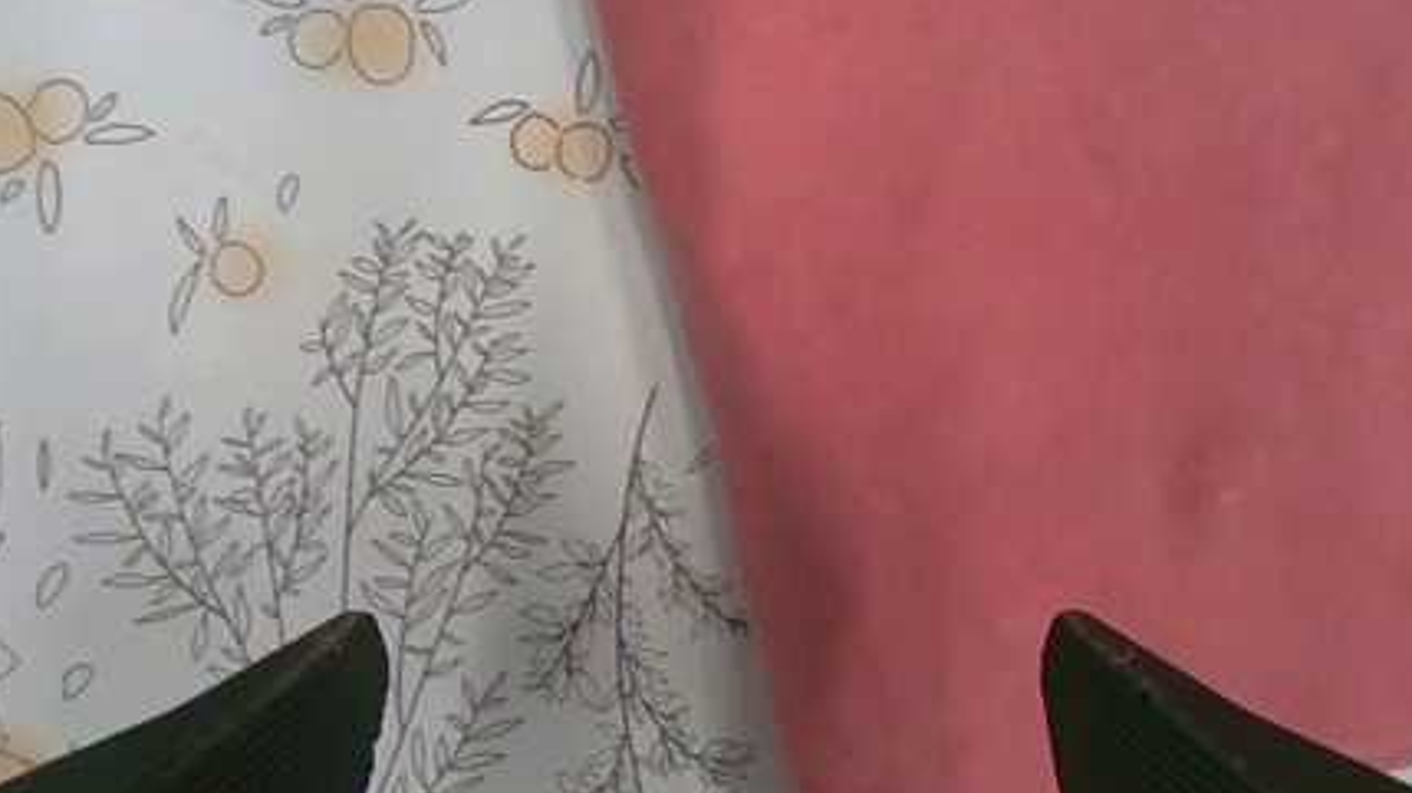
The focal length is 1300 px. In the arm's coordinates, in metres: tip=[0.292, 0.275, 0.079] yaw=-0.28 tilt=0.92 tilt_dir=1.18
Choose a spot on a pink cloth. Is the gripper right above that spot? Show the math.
Pink cloth: at (1199, 100)
Where the gripper would land: (659, 606)
Error right in the image ≈ 0.085 m
Error up in the image ≈ 0.082 m
Image right, in the arm's axes = (cos(yaw), sin(yaw)) = (cos(-0.28), sin(-0.28)) = (0.961, -0.276)
Image up, in the arm's axes = (-sin(yaw), cos(yaw)) = (0.276, 0.961)
Move = error right × image right + error up × image up = 0.085 × (0.961, -0.276) + 0.082 × (0.276, 0.961) = (0.104, 0.055) m
New position = tip + move = (0.292, 0.275) + (0.104, 0.055) = (0.396, 0.330) m
Distance to move = √(0.104² + 0.055²) = 0.118 m
Lined up (within 0.02 m)? 0.118 ≥ 0.02, so no
